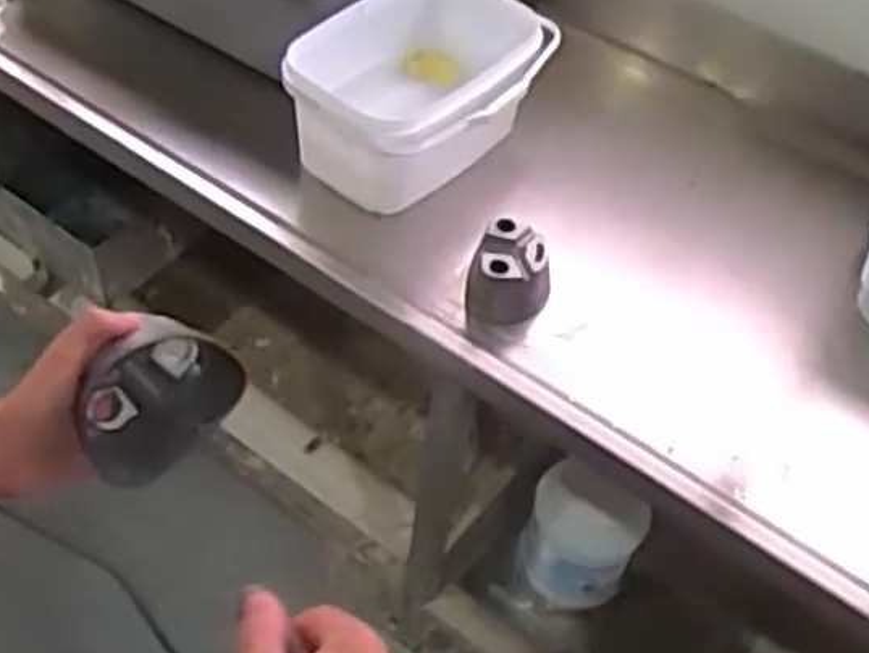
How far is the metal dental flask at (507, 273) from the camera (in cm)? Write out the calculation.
Endpoints: (506, 217), (506, 329)
Actual size ≈ 11.6 cm
Apparent size = 329 − 217 = 112 px
Focal length ≈ 1030 px
Distance from the camera = focal length × actual size / apparent size = 1030 × 11.6 / 112 = 106.7 cm
